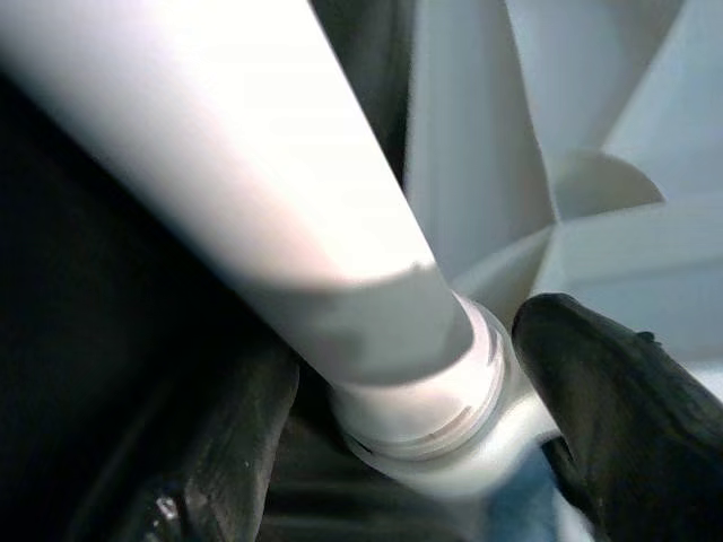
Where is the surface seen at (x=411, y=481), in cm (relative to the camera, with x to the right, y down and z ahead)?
(1.1, 5.0, 10.8)

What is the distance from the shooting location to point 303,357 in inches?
3.51

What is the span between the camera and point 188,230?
6.6 centimetres

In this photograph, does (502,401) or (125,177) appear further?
(502,401)

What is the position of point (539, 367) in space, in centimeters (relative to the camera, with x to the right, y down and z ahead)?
(3.4, 1.9, 9.0)

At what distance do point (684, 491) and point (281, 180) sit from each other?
6.5 cm

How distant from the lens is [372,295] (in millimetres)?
75

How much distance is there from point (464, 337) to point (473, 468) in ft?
0.110

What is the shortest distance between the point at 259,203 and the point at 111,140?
0.021 m

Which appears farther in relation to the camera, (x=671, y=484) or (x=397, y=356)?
(x=397, y=356)

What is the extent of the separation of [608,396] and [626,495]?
0.045 ft

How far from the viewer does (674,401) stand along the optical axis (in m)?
0.061

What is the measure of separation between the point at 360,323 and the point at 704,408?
0.050m

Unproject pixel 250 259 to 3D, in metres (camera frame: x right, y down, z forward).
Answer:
(-0.017, -0.002, 0.067)

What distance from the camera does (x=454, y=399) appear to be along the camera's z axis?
0.098 meters

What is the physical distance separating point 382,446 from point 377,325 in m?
0.040

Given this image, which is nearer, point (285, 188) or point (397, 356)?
point (285, 188)

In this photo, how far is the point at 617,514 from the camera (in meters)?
0.068

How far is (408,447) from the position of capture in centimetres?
10.4

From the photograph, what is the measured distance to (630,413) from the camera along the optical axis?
65mm

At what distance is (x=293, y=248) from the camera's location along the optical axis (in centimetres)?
6.6
